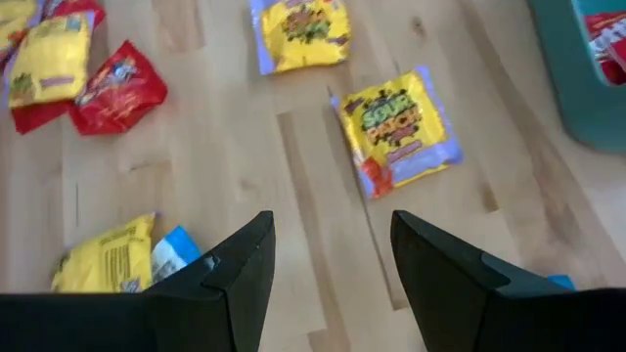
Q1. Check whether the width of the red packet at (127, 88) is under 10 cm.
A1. Yep

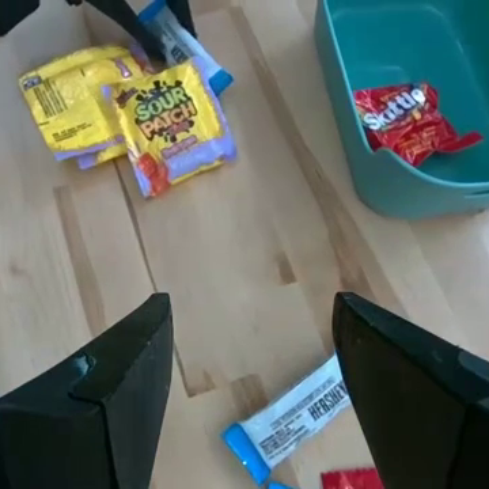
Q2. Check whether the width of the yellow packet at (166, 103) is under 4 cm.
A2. Nope

